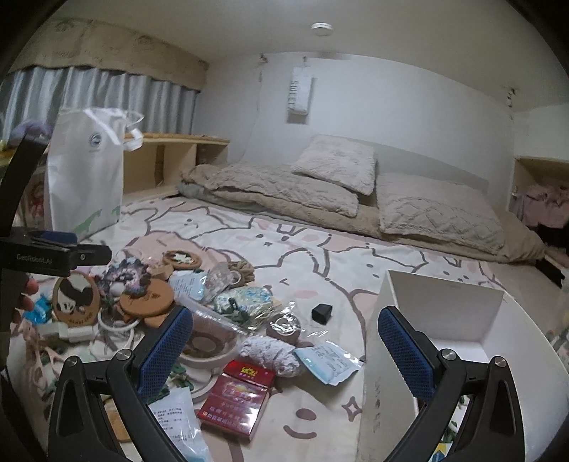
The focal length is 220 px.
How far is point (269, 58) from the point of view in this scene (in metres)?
1.006

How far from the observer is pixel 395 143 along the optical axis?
1.021 metres

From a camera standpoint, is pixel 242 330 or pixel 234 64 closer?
pixel 242 330

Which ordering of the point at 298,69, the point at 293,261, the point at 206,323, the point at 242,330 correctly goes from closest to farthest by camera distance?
1. the point at 206,323
2. the point at 242,330
3. the point at 293,261
4. the point at 298,69

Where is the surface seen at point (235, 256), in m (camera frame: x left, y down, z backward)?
(0.128, 0.028, -0.542)

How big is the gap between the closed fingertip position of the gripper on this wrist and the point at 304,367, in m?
0.135

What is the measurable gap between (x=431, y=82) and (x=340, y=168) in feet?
2.835

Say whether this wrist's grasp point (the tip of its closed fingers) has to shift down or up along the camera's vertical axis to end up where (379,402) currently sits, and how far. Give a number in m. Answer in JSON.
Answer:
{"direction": "down", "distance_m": 0.109}

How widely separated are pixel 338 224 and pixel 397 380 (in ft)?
2.329

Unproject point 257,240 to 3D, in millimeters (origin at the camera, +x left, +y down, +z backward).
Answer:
(86, -12, -640)

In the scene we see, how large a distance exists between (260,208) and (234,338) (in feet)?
2.308

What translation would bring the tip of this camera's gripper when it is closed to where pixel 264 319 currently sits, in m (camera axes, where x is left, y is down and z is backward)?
(0.032, 0.069, -0.169)

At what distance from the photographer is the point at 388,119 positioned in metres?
0.982

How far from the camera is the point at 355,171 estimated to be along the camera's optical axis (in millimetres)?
918

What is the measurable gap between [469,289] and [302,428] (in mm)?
315

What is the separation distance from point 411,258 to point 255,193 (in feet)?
2.077

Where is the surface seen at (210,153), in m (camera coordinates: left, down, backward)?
(0.511, -0.613, -1.318)

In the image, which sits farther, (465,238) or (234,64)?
(234,64)

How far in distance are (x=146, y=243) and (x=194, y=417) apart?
48.4cm

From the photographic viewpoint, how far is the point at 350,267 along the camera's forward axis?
527 millimetres

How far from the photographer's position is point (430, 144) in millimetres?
955

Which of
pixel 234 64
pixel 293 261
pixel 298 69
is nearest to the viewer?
pixel 293 261

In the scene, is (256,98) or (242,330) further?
(256,98)

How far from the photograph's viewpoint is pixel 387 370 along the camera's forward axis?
0.165m

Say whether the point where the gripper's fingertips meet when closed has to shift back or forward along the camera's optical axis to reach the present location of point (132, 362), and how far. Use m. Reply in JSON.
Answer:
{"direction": "back", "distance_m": 0.072}

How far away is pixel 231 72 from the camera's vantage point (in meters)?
1.099

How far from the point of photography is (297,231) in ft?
2.341
